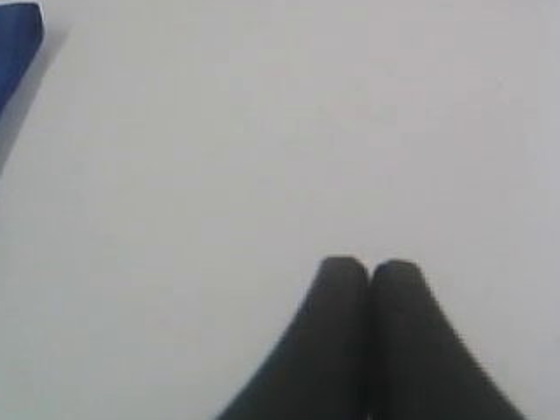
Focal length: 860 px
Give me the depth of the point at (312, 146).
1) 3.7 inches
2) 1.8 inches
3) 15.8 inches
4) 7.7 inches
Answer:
3
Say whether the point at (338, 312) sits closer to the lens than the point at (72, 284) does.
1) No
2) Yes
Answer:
2
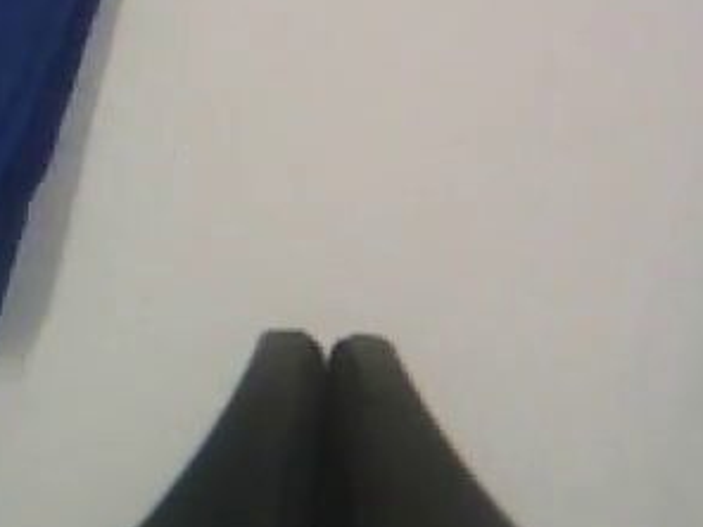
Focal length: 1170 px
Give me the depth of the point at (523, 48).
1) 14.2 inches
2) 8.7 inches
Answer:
2
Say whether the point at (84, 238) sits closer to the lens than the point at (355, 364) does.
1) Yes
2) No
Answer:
2
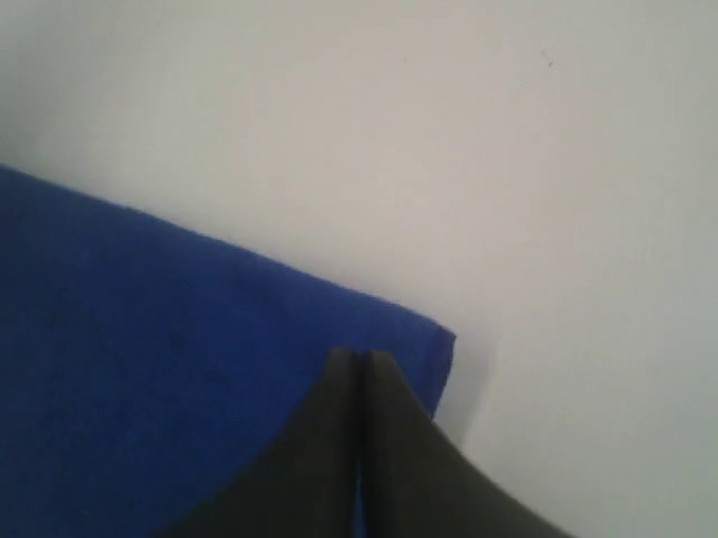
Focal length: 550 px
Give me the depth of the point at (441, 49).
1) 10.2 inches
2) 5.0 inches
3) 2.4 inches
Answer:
1
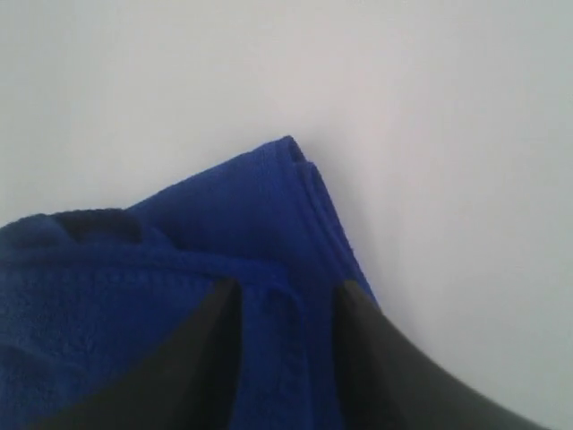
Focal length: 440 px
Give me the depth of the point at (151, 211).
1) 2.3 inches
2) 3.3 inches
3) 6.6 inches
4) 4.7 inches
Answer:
3
